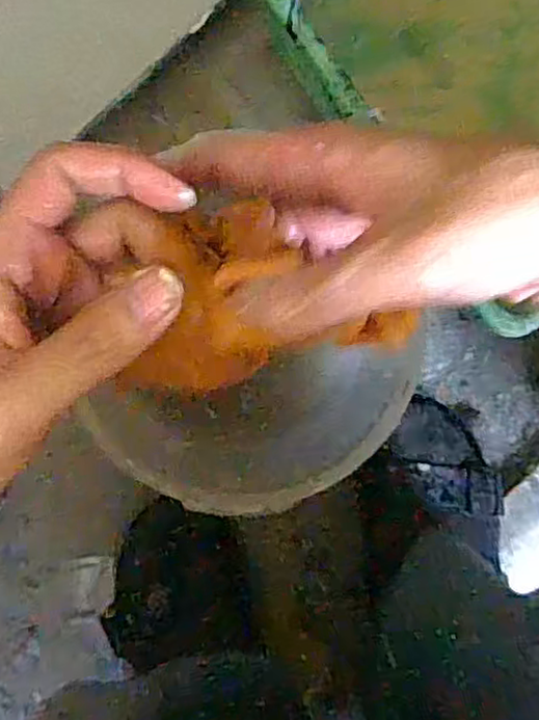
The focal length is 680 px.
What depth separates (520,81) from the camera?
0.564 meters

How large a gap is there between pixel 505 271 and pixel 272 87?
12.37 inches

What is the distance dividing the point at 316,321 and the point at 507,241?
65 millimetres

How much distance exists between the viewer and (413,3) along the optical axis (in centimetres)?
53.4

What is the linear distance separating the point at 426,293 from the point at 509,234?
0.033 meters

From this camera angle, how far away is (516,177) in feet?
0.699

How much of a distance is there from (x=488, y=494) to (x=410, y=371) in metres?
0.182

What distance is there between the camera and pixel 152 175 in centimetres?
22.9

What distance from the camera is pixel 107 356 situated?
0.202 metres

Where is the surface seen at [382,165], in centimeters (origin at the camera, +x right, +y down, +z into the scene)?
(3.7, -6.5, 22.2)

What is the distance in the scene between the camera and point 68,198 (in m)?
0.225

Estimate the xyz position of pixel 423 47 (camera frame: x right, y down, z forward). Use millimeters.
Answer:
(129, -264, 545)

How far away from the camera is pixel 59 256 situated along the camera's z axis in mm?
232

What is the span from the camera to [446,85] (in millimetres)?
559

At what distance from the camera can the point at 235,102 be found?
48.1cm

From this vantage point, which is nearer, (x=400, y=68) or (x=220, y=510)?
(x=220, y=510)

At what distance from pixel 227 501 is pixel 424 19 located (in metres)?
0.413

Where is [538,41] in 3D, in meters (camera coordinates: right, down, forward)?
(0.227, -0.271, 0.553)

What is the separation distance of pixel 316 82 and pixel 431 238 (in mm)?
266
